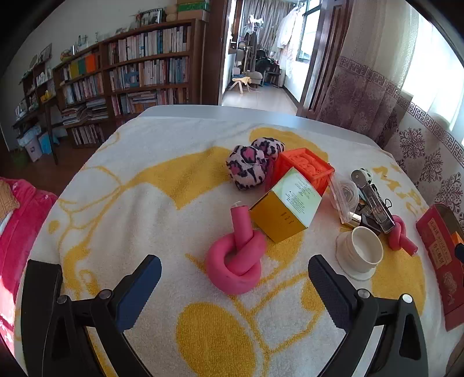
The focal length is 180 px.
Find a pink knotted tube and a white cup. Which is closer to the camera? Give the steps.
Pink knotted tube: at (237, 278), depth ~ 11.8 cm
White cup: at (360, 267), depth ~ 14.2 cm
Compare the depths: 11.8 < 14.2
Closer: pink knotted tube
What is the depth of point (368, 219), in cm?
18.0
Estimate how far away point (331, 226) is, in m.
0.191
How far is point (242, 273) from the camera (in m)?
0.129
